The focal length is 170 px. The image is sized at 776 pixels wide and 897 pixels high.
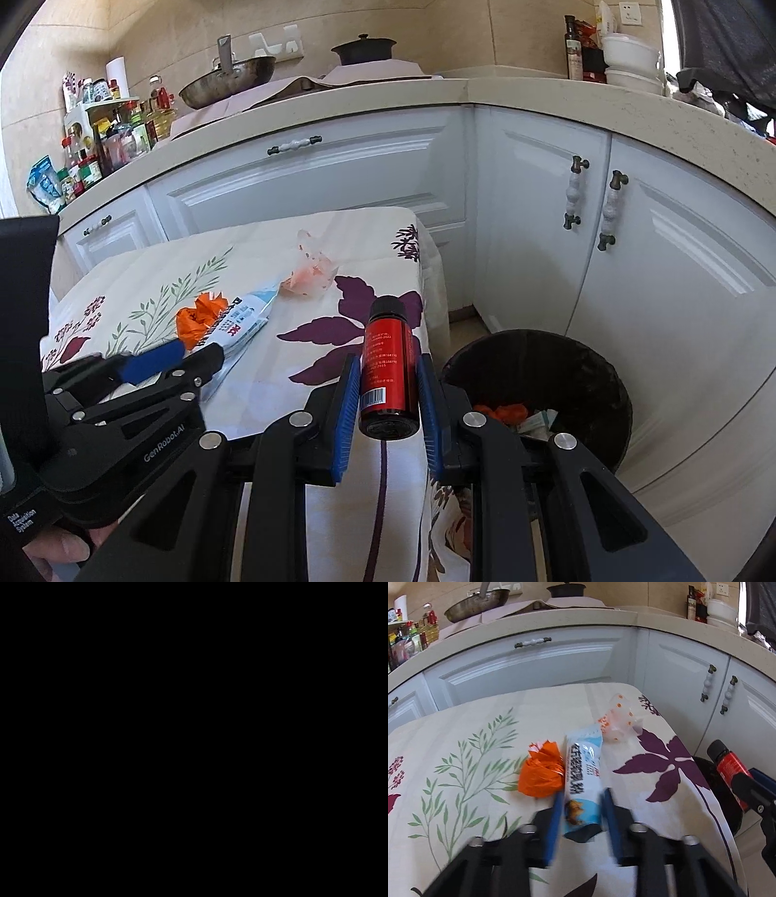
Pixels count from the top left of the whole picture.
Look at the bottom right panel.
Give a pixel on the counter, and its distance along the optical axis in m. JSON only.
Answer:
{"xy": [523, 624], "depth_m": 0.423}

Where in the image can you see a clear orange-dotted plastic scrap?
(618, 722)

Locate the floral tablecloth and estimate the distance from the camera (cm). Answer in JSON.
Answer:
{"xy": [453, 761], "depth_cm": 19.2}

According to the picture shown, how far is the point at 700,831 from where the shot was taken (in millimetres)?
112

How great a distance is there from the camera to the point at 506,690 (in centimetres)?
54.2

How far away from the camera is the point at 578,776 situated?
0.433 ft

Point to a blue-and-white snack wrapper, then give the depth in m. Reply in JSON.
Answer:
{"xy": [583, 773], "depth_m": 0.134}

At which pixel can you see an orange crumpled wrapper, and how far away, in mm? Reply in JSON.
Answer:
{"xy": [541, 773], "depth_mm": 131}

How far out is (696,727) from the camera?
48.5cm

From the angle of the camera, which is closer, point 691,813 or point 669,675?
point 691,813

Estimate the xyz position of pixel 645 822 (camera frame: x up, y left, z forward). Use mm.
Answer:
(-69, -54, 127)

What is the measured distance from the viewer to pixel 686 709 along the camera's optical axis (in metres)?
0.51

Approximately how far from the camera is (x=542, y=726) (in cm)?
24.0

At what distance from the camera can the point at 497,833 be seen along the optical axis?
4.76 inches

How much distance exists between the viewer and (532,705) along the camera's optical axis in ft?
0.95

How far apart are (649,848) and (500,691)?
60.3cm

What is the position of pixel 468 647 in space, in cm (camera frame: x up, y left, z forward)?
(28.7, 33.8, 38.7)

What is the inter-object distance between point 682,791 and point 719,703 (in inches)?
15.82

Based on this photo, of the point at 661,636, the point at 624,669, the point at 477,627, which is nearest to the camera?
the point at 477,627

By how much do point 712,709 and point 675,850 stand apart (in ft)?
1.67

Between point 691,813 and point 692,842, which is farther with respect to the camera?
point 691,813

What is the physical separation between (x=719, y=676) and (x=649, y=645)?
1.008ft
